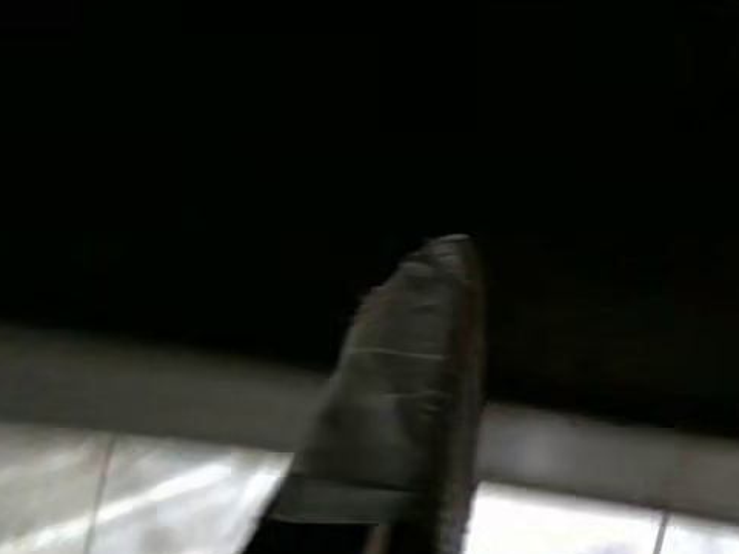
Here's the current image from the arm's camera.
Question: What's the depth to the spot at (x=618, y=545)?
A: 56.7 cm B: 27.0 cm
Answer: A

Question: The spot at (x=196, y=530) — depth?
A: 34.4 cm B: 18.9 cm C: 62.7 cm D: 114.3 cm
Answer: C

Question: Is distance camera to the spot at (x=187, y=543) smaller than 98 cm?
A: No B: Yes
Answer: B

Question: Based on this photo, what's the distance between the spot at (x=213, y=493) and the spot at (x=618, y=545)?
A: 24.3 cm B: 12.6 cm
Answer: A

Question: From where this photo was taken, how far away is the spot at (x=213, y=493)?
A: 31.6 cm B: 62.5 cm C: 15.9 cm
Answer: B

